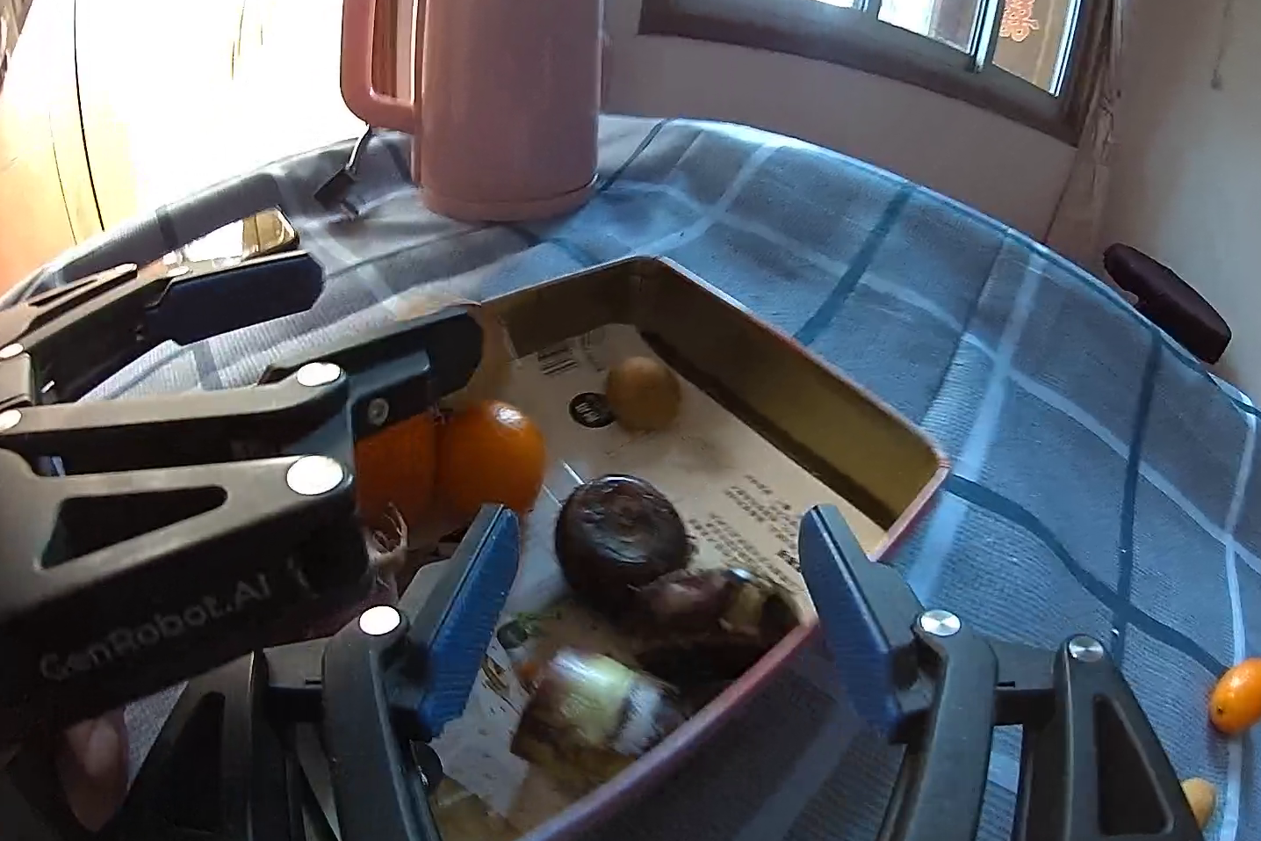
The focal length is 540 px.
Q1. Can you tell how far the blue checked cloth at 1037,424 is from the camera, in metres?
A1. 0.225 metres.

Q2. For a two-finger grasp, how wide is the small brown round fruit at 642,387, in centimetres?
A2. 2.8 centimetres.

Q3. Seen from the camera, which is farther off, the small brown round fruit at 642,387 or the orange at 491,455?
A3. The small brown round fruit.

